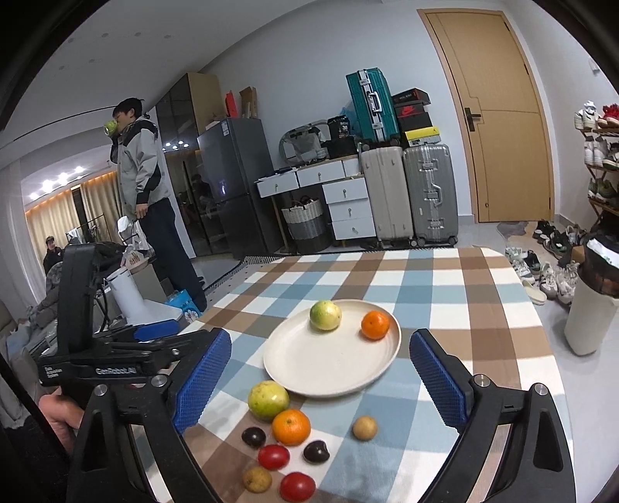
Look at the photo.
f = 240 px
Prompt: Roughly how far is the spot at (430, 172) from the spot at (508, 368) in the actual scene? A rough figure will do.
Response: 1.5m

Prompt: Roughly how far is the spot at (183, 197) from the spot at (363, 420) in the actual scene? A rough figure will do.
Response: 3.2m

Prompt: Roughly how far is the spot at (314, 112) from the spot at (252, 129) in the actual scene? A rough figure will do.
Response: 0.7m

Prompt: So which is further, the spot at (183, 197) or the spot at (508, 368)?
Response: the spot at (183, 197)

